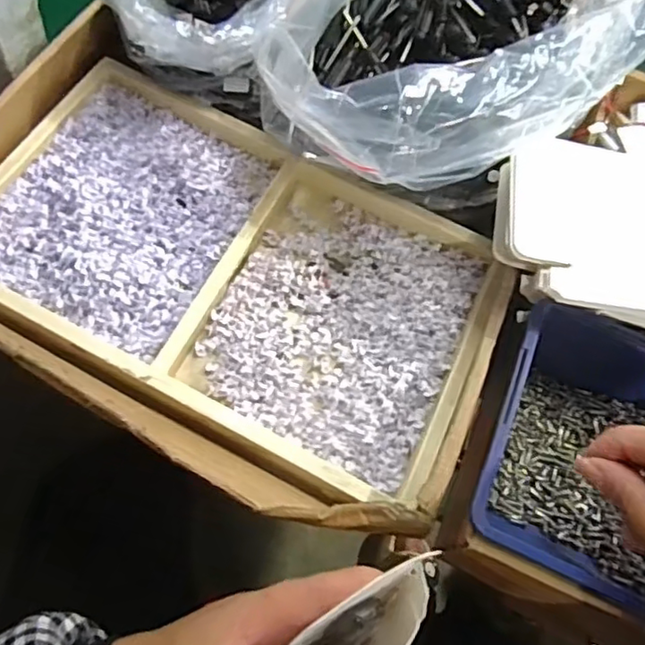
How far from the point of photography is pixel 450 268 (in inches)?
16.48

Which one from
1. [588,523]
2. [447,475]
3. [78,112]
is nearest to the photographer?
[447,475]

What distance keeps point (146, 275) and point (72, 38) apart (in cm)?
17.4

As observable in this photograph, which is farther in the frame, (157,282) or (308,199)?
(308,199)

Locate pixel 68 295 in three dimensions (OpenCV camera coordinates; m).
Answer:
(-0.153, -0.016, 0.353)

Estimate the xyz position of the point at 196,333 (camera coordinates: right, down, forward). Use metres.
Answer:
(-0.077, 0.006, 0.364)

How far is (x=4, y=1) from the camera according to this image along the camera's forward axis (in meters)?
0.33

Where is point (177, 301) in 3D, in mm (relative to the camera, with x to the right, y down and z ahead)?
(-92, -14, 375)

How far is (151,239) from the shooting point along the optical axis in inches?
15.15

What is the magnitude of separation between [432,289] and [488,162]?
0.09m

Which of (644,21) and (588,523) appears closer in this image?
(644,21)

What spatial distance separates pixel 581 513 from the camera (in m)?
0.36

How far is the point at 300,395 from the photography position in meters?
0.36

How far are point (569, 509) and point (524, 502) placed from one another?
27mm

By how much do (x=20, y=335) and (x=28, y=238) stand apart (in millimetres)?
65

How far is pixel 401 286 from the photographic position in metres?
0.39

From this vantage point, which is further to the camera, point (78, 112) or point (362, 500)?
point (78, 112)

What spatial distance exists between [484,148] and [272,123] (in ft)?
0.44

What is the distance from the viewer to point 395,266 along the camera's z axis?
1.320 feet

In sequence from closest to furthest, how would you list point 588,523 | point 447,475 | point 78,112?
point 447,475
point 588,523
point 78,112

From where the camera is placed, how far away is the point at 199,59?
0.36 m

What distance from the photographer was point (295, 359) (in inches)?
14.73

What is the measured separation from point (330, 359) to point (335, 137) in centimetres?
13.4
